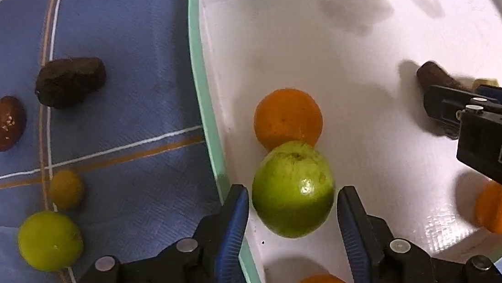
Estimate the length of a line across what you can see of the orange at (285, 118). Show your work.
Actual span ≈ 3.5 cm
Edges: (253, 122), (321, 114)
Span in the image = √((321 - 253)² + (122 - 114)²) = 68 px
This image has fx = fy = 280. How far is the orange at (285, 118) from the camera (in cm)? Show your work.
Depth = focal length × actual span / span in the image = 280 × 3.5 / 68 = 14.4 cm
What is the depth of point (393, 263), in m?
0.071
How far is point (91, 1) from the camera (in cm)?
17.9
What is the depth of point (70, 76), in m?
0.136
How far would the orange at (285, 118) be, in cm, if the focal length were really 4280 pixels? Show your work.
Depth = focal length × actual span / span in the image = 4280 × 3.5 / 68 = 220.3 cm
